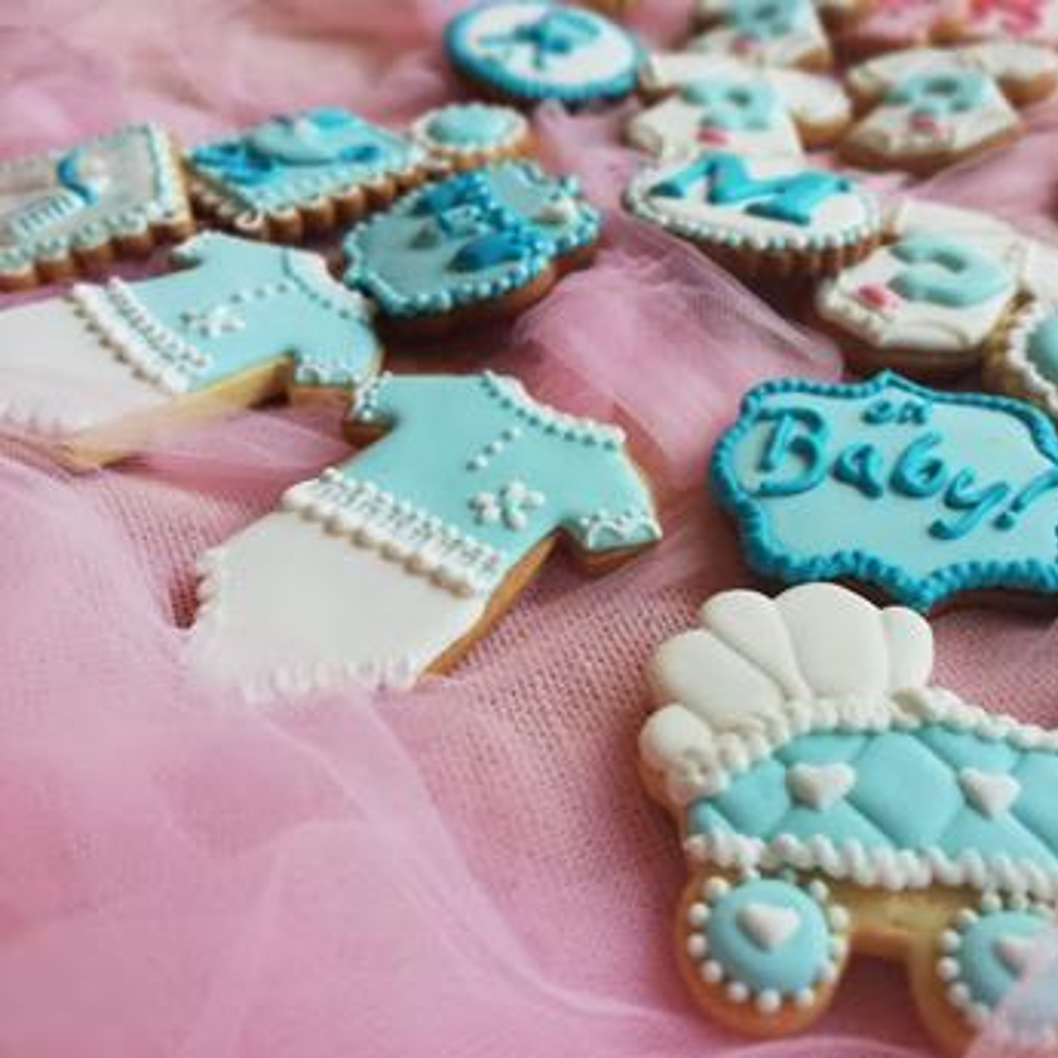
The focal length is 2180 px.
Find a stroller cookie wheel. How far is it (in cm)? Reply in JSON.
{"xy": [768, 939], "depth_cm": 40.0}
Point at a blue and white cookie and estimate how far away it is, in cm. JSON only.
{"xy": [903, 492], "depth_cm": 47.7}
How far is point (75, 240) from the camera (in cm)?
52.2
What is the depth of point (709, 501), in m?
0.486
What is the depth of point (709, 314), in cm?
52.3
